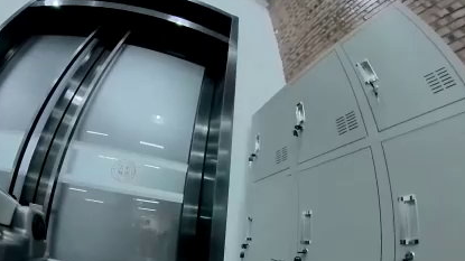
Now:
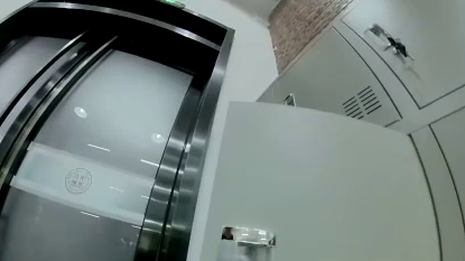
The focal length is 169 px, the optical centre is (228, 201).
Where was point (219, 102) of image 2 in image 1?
[236, 91]
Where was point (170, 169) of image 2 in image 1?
[198, 155]
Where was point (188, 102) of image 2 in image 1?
[205, 91]
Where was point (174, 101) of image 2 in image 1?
[192, 92]
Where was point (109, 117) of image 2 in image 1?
[138, 111]
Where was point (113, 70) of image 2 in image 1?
[131, 65]
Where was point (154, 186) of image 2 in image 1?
[187, 170]
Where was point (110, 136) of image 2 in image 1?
[143, 129]
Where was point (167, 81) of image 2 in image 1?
[183, 73]
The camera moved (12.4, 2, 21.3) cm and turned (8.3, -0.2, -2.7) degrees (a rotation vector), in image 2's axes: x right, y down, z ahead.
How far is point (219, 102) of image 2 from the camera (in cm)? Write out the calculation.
Match in image 1: (236, 91)
Lens distortion: too large to triangulate
Depth by eye ≈ 84.4 cm
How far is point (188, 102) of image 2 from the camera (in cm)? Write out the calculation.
Match in image 1: (205, 91)
Lens distortion: too large to triangulate
Depth by eye ≈ 101.2 cm
